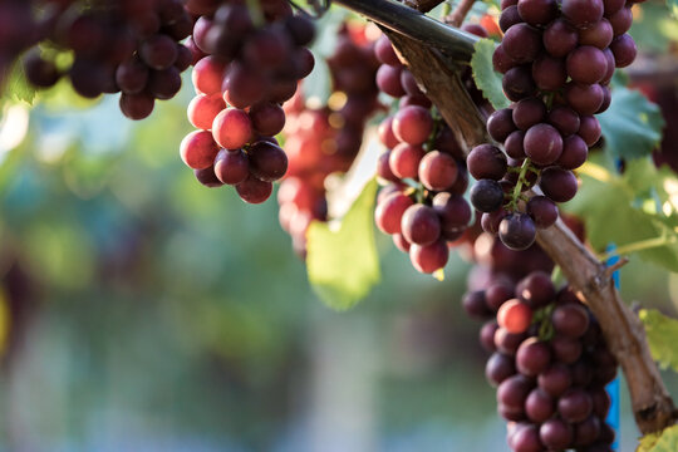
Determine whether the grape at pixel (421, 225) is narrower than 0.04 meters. Yes.
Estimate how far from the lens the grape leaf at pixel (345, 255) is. 0.751 meters.
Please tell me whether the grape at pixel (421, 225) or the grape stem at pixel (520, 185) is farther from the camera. The grape.
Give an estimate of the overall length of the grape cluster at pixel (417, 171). 0.112 meters.
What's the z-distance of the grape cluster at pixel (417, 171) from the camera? 0.608 meters.
